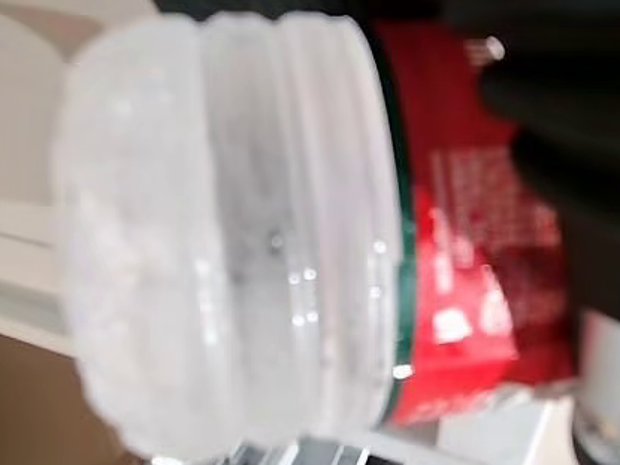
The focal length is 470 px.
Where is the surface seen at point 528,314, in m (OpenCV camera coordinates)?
(0.035, 0.013, 0.070)

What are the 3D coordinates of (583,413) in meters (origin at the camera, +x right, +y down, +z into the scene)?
(0.048, 0.031, 0.073)

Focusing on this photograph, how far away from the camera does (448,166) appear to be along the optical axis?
6.9 centimetres

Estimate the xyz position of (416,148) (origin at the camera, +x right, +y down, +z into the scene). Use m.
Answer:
(0.015, -0.012, 0.069)

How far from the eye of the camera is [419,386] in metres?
0.071

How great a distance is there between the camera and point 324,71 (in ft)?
0.230

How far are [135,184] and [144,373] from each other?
0.025m

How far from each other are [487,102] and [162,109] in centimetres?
4.4

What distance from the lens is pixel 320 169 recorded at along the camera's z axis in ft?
0.214

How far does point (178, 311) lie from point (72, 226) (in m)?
0.017

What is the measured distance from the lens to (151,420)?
0.067m

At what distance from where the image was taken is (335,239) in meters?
0.064

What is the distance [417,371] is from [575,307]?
0.026m

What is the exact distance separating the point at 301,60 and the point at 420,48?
0.061ft

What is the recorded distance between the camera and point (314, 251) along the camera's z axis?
0.064m

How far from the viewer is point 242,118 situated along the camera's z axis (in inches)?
2.67

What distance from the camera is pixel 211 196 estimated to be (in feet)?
0.212
